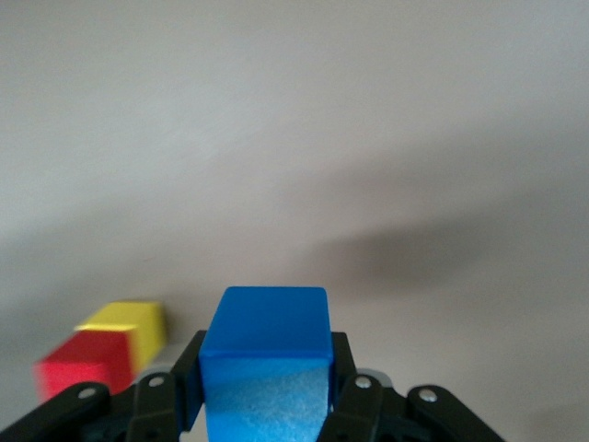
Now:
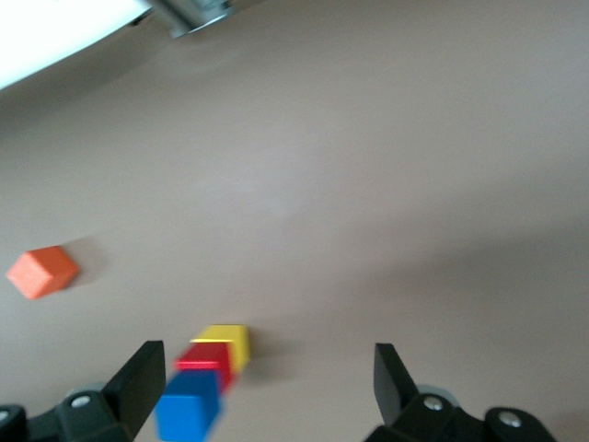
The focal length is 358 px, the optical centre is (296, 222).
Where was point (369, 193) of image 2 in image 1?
[329, 125]
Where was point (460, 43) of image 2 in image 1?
out of view
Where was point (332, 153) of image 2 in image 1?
[279, 63]
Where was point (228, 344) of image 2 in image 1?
[126, 331]
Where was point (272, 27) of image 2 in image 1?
out of view
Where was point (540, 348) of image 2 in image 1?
[529, 333]
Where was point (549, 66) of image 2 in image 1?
out of view
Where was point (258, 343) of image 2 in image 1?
[175, 325]
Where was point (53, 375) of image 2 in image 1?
out of view
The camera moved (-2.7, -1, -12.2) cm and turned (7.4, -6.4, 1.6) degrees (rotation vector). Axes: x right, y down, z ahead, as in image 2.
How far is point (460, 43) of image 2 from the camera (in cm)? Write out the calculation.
In image 1: out of view, so can't triangulate
Estimated depth ≈ 39.2 cm
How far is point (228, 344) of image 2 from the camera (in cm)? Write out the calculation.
In image 1: (126, 331)
Lens distortion: small
Corrected for the turn = (126, 331) rotated by (-7.4, 6.4, -1.6) degrees = (170, 382)
Disparity in x = 170 − 228 = -58 px
Pixels from centre = 170 − 296 = -126 px
Depth = (focal length × move right − pixels from centre × move ahead) / disparity = (358 × (-2.7) − (-126) × (-12.2)) / (-58) = (-966.6 − 1537.2) / (-58) = -2503.8 / (-58) = 43.2 cm
